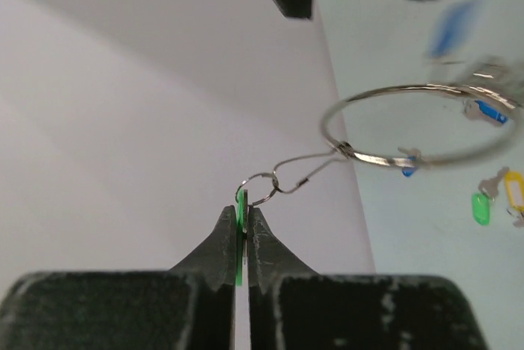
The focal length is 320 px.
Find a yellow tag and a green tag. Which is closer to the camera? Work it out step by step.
Yellow tag: pixel (513, 180), depth: about 38.2 cm
Green tag: pixel (481, 210), depth: about 43.6 cm
Compare the depths: 38.2 < 43.6
Closer to the camera: yellow tag
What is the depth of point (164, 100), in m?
0.640
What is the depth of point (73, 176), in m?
0.608
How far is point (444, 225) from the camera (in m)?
0.508
